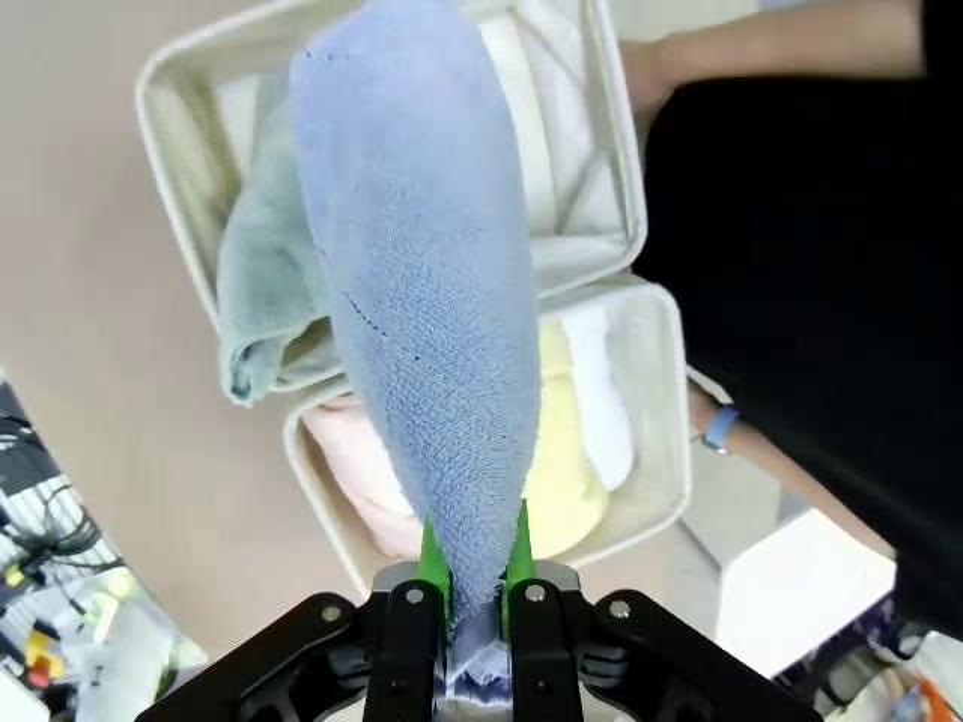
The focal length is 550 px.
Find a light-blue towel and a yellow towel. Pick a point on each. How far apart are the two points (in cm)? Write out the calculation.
Light-blue towel: at (402, 119), depth: about 15.0 cm
Yellow towel: at (566, 495), depth: about 41.4 cm
Difference across the image: about 19.3 cm
Depth difference = 41.4 - 15.0 = 26.4 cm
Distance = sqrt(difference across the image^2 + depth difference^2) = sqrt(19.3^2 + 26.4^2) = 32.7 cm
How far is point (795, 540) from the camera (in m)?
0.792
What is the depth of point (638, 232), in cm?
35.7
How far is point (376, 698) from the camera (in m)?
0.075
